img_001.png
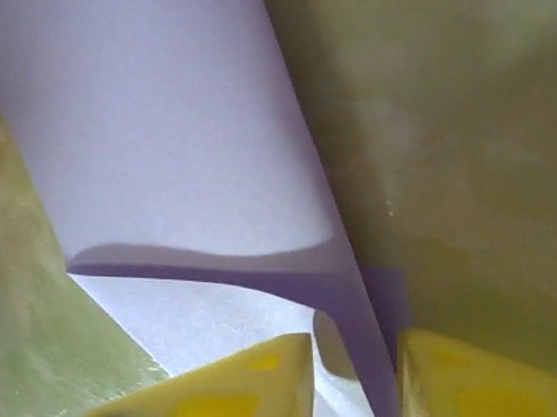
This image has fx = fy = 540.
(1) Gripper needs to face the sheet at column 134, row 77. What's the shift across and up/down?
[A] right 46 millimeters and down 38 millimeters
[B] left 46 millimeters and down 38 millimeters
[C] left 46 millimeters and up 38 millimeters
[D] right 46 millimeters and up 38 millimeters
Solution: [C]
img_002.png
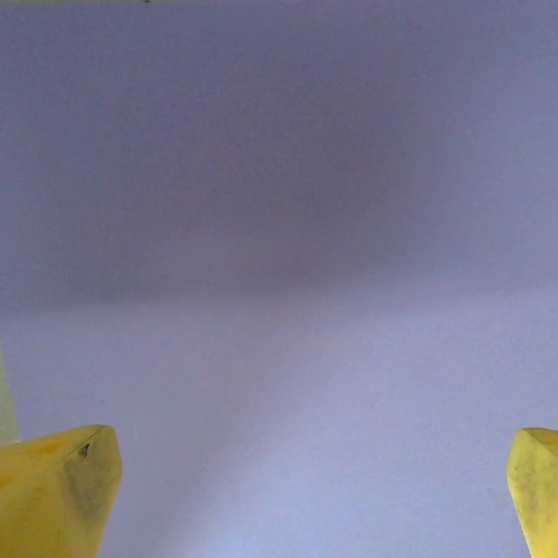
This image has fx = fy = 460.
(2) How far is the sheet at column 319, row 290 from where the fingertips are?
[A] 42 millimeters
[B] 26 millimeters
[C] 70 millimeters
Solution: [A]
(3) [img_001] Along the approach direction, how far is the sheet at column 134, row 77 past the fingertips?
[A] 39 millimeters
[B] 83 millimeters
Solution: [A]
